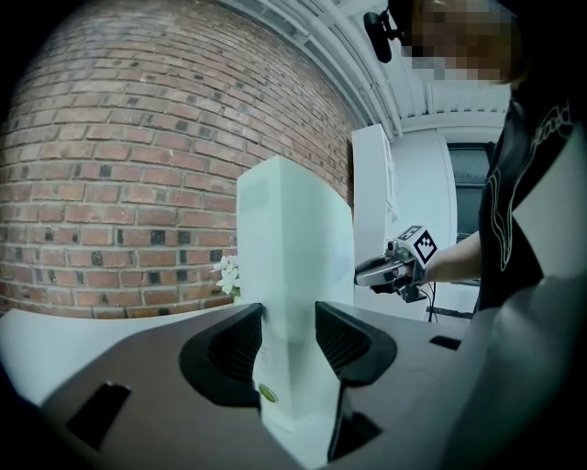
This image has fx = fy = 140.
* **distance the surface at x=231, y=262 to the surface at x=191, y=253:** 0.139 metres
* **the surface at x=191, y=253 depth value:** 0.371 metres
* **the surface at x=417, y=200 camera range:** 1.509 metres
